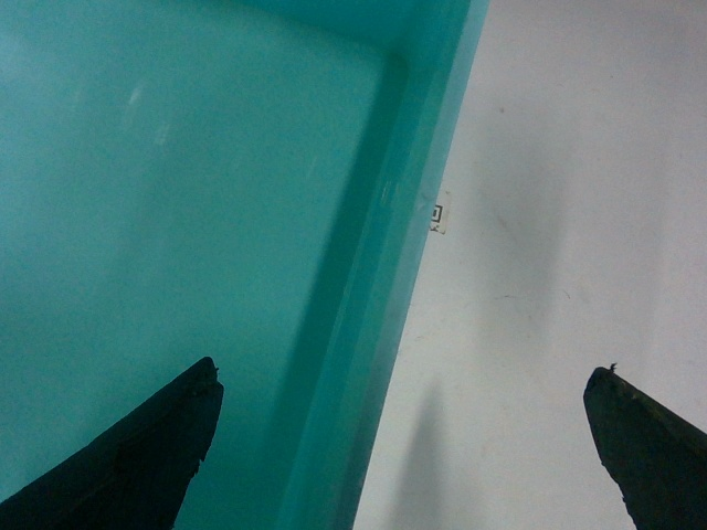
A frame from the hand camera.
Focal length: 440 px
Need to know the nearer one: the grey table near (x=574, y=166) or the spot at (x=640, y=473).
=> spot at (x=640, y=473)
Need to know the nearer one: the spot at (x=84, y=310) or the spot at (x=628, y=198).
=> spot at (x=84, y=310)
i need the depth for the spot at (x=97, y=168)
Give it in cm. Roughly is fine. Number only.
=> 17
The spot at (x=106, y=416) — depth, in cm? Roughly is fine. Number only.
=> 15
Tell me the distance between the camera and the spot at (x=357, y=251). Give it in cm. Roughly is fine. Number only.
=> 17
